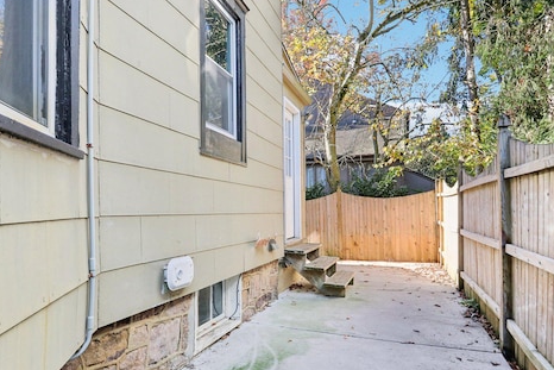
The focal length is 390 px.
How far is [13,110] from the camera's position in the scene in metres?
1.25

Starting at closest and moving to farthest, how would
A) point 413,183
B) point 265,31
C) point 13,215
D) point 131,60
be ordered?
point 13,215, point 131,60, point 265,31, point 413,183

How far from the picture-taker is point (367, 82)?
1237 cm

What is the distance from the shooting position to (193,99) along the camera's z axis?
314cm

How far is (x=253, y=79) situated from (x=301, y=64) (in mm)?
8380

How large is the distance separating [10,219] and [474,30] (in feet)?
32.9

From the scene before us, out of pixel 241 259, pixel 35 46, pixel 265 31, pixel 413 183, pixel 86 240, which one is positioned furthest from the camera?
pixel 413 183

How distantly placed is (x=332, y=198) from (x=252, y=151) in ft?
17.9

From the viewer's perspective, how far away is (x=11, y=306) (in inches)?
41.9

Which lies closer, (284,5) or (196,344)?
(196,344)

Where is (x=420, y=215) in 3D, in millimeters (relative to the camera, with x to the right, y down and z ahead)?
(3217, 712, 8947)

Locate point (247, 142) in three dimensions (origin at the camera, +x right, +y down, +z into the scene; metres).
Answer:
(-0.33, -0.46, 4.30)

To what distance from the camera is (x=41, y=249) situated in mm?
1300

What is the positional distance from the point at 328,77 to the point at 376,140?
3.34 m

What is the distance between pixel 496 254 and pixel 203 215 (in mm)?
2836

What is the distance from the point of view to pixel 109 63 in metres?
2.18

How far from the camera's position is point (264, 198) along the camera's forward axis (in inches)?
191

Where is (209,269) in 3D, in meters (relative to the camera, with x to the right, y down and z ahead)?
(-0.59, 0.74, 3.36)

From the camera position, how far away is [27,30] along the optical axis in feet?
4.55

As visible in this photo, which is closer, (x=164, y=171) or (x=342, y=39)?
(x=164, y=171)

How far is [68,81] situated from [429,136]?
33.2 ft

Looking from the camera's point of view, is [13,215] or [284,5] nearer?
[13,215]

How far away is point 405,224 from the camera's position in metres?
9.06
